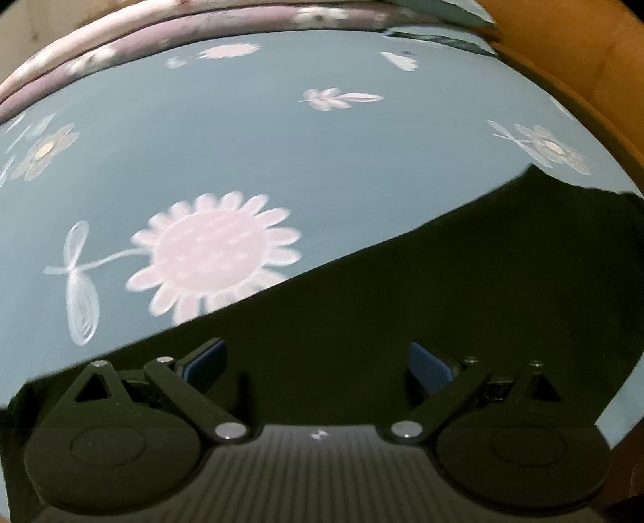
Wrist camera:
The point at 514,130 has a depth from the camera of three hundred eighty-seven millimetres.
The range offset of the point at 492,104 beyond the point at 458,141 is one hundred millimetres.
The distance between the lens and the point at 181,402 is seventy-two millimetres.
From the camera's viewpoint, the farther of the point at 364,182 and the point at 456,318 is the point at 364,182.
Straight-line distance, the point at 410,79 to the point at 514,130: two hundred eleven millimetres.
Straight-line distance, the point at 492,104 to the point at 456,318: four hundred eighty-eight millimetres.
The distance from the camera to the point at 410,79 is four hundred fifty-five millimetres.
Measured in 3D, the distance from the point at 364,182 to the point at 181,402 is two hundred fifty-four millimetres.
